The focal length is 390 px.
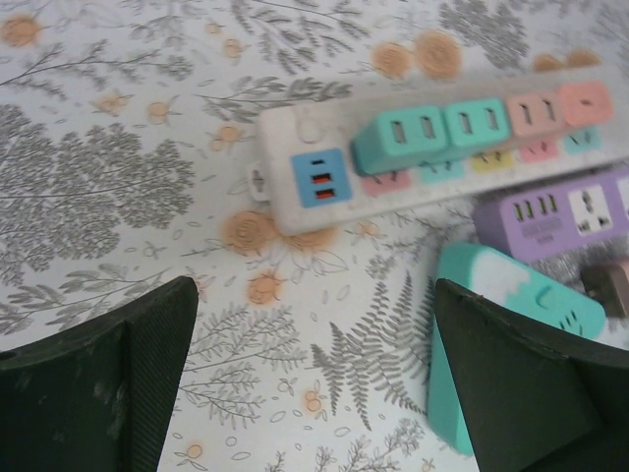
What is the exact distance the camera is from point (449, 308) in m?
0.130

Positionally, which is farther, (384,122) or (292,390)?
(292,390)

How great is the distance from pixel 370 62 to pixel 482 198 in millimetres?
136

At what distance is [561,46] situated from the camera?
0.337 metres

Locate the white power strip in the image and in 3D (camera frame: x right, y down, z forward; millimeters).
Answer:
(280, 137), at (-19, -62, 239)

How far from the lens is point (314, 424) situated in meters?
0.254

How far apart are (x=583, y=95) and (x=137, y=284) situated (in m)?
0.305

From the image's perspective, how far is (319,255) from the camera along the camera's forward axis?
0.267 m

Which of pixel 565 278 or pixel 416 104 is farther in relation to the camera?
pixel 565 278

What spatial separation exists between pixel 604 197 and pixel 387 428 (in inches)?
9.37

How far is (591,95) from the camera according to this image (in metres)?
0.243

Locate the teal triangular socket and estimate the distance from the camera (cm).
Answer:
(511,290), 24.8 cm

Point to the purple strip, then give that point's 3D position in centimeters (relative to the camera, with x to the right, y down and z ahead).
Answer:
[555, 210], at (18.0, -1.9, 28.0)

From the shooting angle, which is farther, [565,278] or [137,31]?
[565,278]

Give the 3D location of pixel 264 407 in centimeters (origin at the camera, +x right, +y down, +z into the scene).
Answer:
(-3.0, 11.0, 24.8)

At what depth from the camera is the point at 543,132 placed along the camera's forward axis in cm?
23.0

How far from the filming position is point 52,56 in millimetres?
241

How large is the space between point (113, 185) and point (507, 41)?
0.331 m

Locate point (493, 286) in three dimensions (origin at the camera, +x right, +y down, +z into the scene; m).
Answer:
(0.116, 0.032, 0.243)

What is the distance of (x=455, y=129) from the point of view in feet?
0.699
